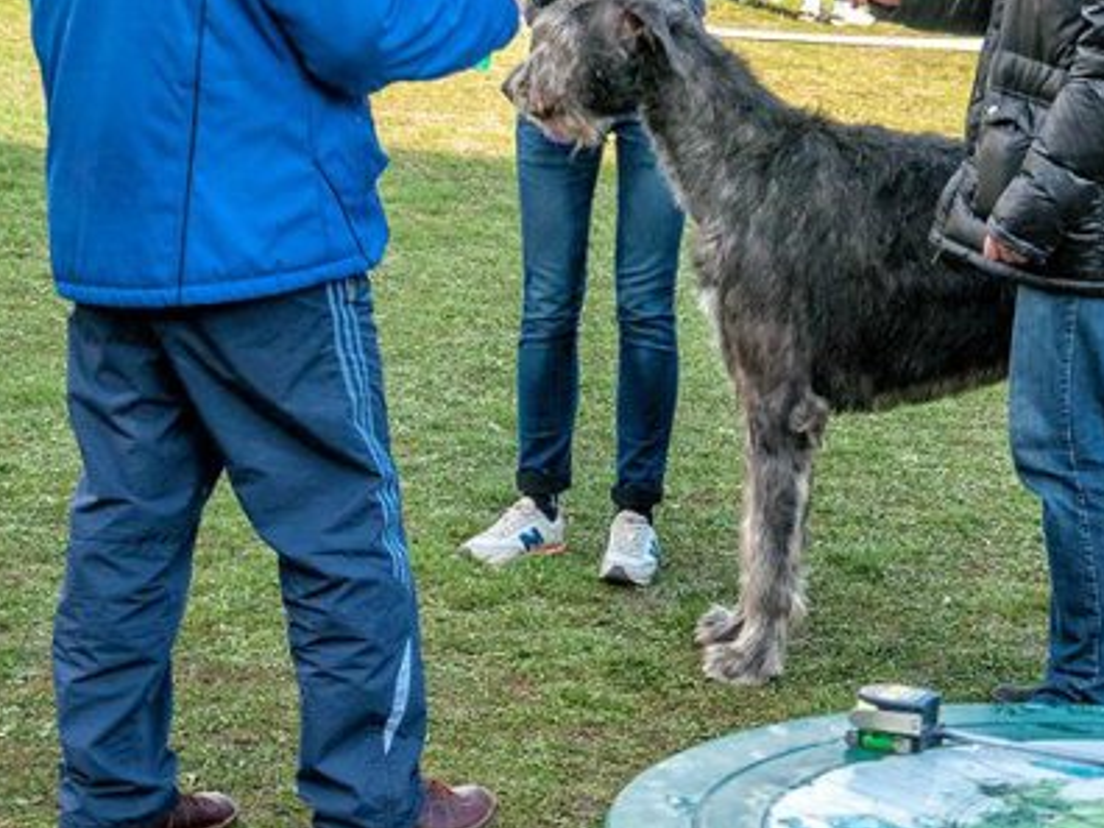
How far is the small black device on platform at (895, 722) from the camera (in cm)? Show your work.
Opposite edges: (849, 718), (940, 718)
Actual span ≈ 14.3 cm
Span in the image = 940 − 849 = 91 px
Focal length ≈ 2570 px
Depth = focal length × actual span ÷ span in the image = 2570 × 14.3 ÷ 91 = 403.9 cm
